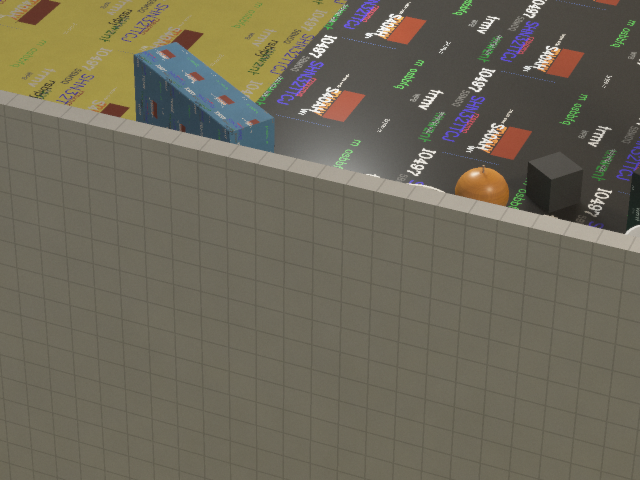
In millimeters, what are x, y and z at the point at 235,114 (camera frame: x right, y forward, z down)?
(-88, 2215, -131)

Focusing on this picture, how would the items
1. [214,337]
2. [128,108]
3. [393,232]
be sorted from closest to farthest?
[393,232] < [214,337] < [128,108]

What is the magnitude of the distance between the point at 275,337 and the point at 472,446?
0.183m

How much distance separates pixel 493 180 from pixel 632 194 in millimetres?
165

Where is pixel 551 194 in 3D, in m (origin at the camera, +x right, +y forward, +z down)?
(0.278, 2.550, -0.055)

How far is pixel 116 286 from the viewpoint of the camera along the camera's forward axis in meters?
1.774

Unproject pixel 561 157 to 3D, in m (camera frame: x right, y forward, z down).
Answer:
(0.294, 2.580, -0.100)

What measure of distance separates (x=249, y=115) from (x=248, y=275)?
52.7cm

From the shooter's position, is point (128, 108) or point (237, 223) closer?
point (237, 223)

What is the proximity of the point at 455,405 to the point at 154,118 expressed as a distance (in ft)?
2.438

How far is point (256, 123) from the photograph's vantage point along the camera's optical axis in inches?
86.67

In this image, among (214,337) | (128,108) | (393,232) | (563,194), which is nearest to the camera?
(393,232)

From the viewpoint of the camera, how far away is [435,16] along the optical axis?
9.799ft

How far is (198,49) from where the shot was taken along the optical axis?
483.8 centimetres

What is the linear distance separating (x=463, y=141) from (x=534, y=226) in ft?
3.703

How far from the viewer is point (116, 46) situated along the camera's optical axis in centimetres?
484.5

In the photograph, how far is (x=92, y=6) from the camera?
5008mm

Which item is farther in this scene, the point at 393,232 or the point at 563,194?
the point at 563,194

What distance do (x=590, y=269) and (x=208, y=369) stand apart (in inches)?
14.55

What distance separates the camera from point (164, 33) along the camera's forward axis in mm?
4901

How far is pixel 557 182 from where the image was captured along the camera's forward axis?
254.6 centimetres

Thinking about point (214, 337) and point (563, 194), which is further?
point (563, 194)

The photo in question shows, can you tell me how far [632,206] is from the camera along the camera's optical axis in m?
2.483
